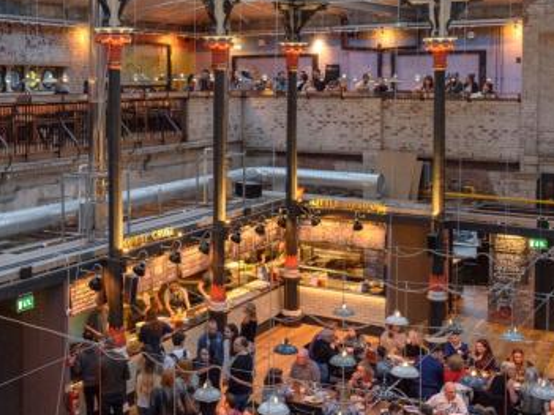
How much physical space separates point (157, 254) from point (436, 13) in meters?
8.14

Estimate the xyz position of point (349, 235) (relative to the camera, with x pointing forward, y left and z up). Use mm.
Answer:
(19265, -1596, -599)

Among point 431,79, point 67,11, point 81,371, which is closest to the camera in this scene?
point 81,371

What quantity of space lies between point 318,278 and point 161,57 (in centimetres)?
820

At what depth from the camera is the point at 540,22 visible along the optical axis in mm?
19362

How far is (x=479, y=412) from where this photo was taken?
11.2 m

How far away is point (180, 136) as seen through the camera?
2067 centimetres

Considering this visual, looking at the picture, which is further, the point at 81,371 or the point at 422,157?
the point at 422,157

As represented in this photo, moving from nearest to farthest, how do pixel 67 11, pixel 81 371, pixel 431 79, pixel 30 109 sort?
1. pixel 81 371
2. pixel 30 109
3. pixel 67 11
4. pixel 431 79

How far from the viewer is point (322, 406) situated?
1152 centimetres

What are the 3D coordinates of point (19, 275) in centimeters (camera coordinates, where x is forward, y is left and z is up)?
(1161, 374, -99)

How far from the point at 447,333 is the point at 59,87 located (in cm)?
939

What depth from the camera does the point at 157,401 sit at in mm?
10870

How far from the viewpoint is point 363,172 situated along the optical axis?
21.6m

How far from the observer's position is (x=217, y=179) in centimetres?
1605

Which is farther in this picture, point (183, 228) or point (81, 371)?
point (183, 228)

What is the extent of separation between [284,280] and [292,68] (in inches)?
186

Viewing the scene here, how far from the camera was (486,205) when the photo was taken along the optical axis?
65.1 feet

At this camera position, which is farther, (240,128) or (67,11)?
(240,128)

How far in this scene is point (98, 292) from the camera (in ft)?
44.1

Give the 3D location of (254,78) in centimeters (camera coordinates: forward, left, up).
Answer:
(2363, 68, 380)

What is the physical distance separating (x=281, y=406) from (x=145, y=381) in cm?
274

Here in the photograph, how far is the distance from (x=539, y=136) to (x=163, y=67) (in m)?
10.2
